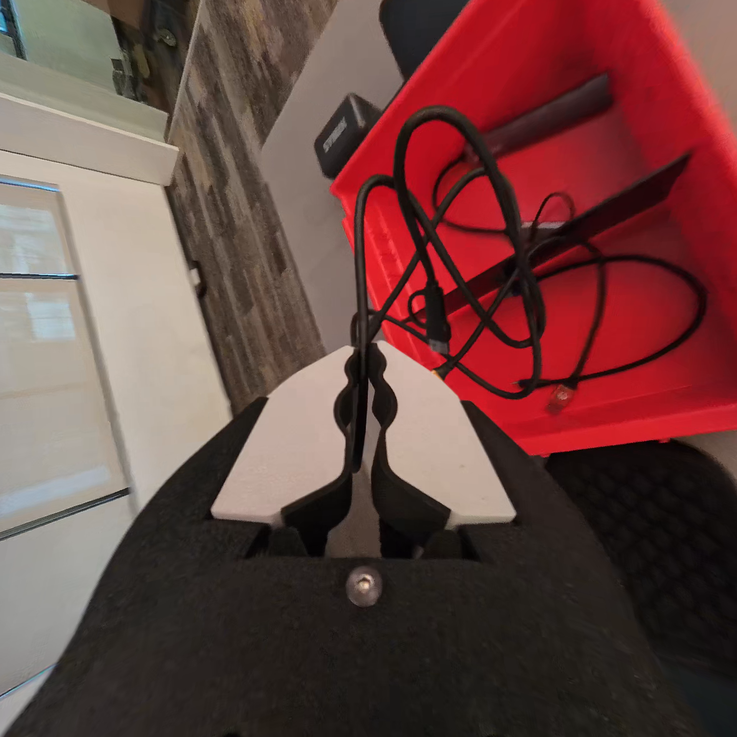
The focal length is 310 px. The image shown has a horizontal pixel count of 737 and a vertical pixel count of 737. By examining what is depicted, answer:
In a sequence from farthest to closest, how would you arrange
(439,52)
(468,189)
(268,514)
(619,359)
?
1. (468,189)
2. (619,359)
3. (439,52)
4. (268,514)

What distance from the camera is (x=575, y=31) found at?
0.708 ft

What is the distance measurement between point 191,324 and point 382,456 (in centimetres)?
289.8

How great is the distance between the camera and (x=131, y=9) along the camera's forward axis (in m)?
2.028

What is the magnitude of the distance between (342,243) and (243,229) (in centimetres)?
193.4

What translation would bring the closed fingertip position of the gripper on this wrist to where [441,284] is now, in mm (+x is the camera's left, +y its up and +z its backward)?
(-81, 84, -193)

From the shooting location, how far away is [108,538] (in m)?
1.884

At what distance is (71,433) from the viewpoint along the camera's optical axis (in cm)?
194.0

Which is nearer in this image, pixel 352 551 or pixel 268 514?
pixel 268 514

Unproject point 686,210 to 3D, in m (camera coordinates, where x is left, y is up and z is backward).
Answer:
(-0.199, 0.099, -0.193)

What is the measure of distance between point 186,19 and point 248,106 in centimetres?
108.4

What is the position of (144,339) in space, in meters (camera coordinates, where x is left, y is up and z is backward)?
(1.664, 0.218, -2.297)

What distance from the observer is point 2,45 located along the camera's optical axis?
2405mm

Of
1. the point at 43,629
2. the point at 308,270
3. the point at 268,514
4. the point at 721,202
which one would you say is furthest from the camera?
the point at 43,629

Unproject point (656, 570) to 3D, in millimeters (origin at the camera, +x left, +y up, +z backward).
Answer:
(-225, -158, -242)

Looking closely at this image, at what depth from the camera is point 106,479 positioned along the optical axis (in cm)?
197.2

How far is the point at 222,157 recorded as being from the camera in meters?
2.075

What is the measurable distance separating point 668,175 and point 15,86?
11.908 feet

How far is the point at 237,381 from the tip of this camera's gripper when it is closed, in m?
2.532

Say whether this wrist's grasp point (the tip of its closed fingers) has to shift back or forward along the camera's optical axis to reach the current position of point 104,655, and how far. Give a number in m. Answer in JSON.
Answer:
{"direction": "back", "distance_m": 0.100}

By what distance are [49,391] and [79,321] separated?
0.515 m

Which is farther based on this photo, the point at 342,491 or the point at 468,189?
the point at 468,189

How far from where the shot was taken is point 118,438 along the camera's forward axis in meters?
2.051

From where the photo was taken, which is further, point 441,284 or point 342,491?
point 441,284

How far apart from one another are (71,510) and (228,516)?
259.6 cm

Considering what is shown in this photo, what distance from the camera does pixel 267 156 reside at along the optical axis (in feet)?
1.700

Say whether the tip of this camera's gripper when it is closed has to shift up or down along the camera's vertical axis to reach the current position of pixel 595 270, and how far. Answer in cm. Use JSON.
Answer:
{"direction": "up", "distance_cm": 7.1}
